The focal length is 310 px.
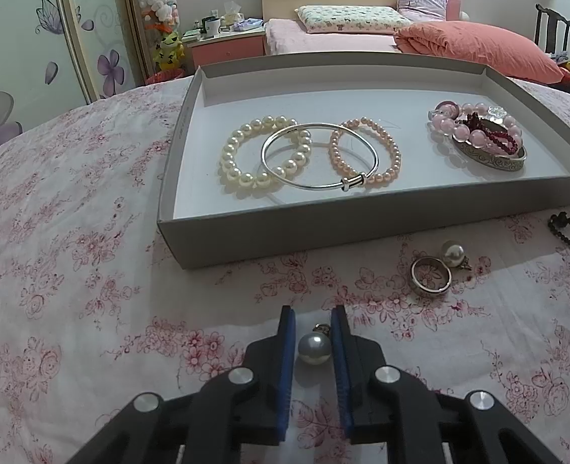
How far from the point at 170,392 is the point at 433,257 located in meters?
0.14

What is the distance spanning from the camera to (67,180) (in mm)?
215

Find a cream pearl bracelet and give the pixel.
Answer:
[233, 165]

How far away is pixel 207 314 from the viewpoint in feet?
0.43

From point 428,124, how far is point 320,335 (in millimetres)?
201

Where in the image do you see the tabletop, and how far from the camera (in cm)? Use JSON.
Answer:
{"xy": [62, 317], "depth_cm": 13.3}

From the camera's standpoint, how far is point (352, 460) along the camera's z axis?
0.09 metres

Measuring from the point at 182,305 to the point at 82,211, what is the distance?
0.392 feet

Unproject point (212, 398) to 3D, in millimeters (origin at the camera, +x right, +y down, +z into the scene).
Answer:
(-18, 39, 65)

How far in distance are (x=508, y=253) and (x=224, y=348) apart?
0.16 meters

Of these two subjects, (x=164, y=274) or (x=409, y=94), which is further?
(x=409, y=94)

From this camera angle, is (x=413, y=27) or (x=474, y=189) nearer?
(x=474, y=189)

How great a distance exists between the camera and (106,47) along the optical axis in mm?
1261

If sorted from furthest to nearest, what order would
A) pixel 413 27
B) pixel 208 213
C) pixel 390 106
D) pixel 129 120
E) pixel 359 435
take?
pixel 413 27, pixel 129 120, pixel 390 106, pixel 208 213, pixel 359 435

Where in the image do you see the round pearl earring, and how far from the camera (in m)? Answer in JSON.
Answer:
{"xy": [314, 348], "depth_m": 0.111}

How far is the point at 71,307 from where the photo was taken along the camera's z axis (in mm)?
137

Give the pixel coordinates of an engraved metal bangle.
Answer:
[489, 161]

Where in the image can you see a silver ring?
(430, 274)

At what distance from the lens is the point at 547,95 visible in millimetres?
317

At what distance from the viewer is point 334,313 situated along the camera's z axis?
114 millimetres

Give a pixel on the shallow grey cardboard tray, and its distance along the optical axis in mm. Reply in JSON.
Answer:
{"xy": [364, 221], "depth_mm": 138}

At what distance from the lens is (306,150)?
0.642 feet

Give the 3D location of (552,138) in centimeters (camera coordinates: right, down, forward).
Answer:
(25.2, -9.4, 20.3)
